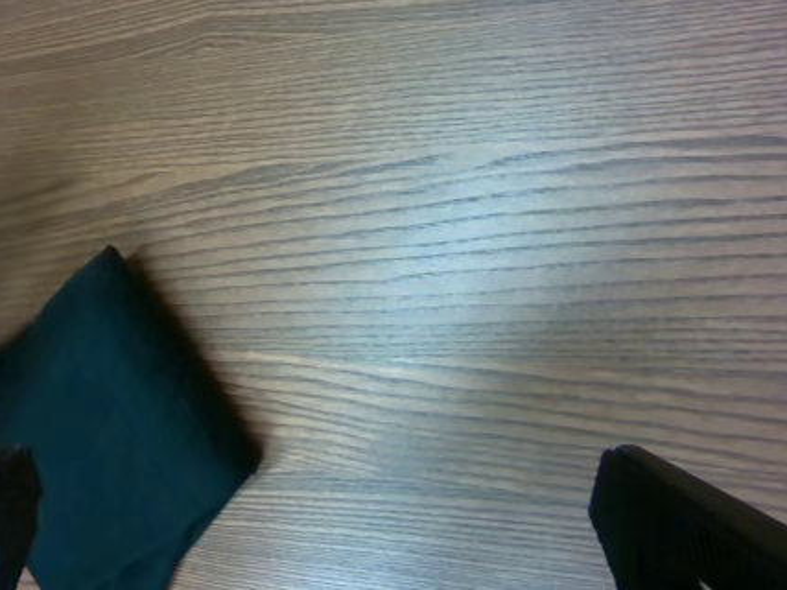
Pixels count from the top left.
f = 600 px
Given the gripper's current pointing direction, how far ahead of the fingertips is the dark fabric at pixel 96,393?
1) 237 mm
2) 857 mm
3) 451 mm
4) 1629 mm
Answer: 1)
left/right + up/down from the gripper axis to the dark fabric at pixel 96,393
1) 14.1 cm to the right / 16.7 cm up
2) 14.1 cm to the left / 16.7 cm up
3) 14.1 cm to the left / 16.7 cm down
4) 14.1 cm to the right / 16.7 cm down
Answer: 3)
